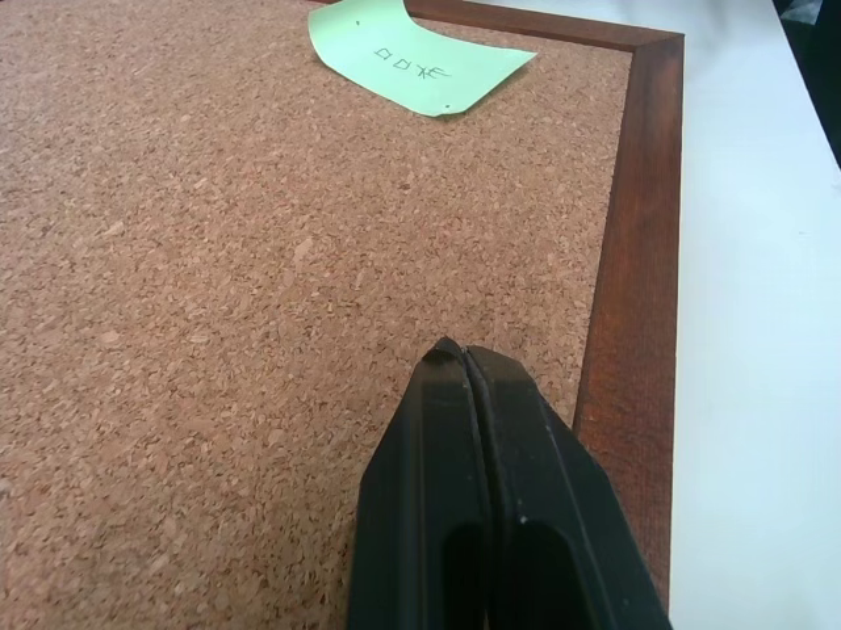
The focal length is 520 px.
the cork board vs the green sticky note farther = green sticky note
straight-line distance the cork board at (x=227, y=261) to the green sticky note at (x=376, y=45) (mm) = 119
